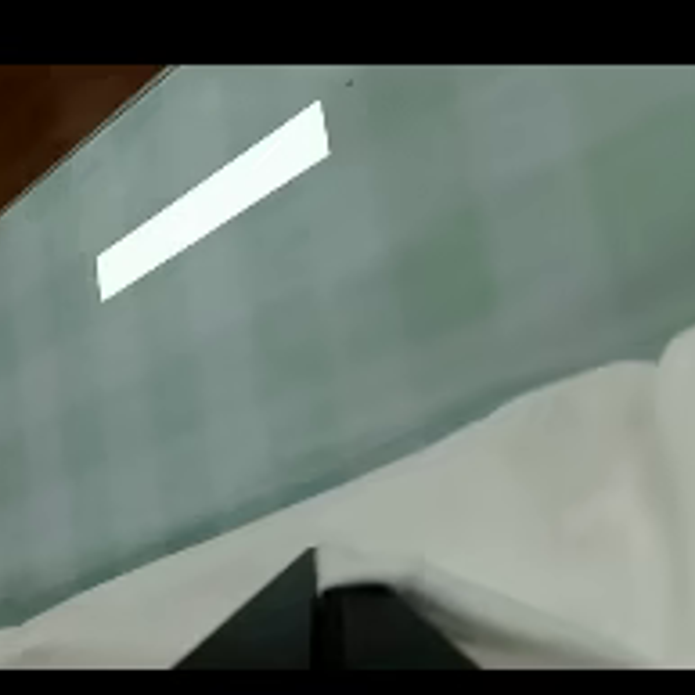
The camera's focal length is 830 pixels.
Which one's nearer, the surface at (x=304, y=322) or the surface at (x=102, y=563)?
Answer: The surface at (x=304, y=322)
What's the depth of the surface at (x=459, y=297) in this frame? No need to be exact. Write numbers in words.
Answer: Thirty centimetres
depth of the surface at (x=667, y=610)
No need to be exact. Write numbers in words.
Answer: Twenty-three centimetres
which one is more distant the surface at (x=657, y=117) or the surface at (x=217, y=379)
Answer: The surface at (x=217, y=379)
